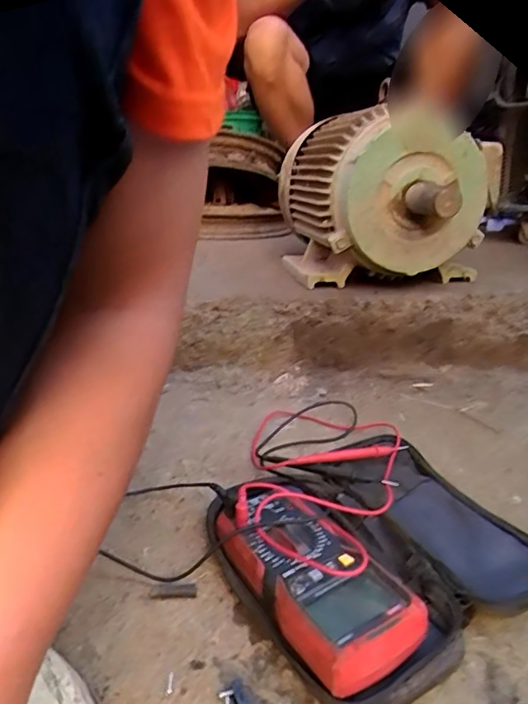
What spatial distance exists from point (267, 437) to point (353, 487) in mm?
146

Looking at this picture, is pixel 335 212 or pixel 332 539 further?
pixel 335 212

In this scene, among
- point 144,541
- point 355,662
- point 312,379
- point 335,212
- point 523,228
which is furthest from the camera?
point 523,228

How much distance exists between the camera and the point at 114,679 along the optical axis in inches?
14.76

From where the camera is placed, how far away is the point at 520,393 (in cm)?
78.2

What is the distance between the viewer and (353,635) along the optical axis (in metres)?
0.35

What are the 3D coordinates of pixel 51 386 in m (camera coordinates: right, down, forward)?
(-0.101, 0.016, 0.253)

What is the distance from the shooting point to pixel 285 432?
0.64 metres

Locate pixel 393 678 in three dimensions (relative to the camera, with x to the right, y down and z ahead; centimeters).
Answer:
(8.5, 21.5, 35.0)

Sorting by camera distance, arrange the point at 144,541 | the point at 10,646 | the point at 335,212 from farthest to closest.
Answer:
1. the point at 335,212
2. the point at 144,541
3. the point at 10,646

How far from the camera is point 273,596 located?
1.298 feet

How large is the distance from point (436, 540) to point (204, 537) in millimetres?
213

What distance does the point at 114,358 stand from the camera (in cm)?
25.7

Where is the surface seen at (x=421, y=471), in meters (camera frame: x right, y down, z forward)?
(0.169, 0.129, 0.572)

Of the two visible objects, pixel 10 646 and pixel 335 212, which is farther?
pixel 335 212

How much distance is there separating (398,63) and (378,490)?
2.085 ft

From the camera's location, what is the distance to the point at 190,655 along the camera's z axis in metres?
0.39

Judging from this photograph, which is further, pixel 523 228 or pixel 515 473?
pixel 523 228

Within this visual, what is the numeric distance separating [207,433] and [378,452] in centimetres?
20.2

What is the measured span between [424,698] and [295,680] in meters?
0.09

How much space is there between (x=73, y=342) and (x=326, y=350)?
20.61 inches

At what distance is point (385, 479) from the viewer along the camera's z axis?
541 millimetres

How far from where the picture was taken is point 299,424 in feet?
2.15
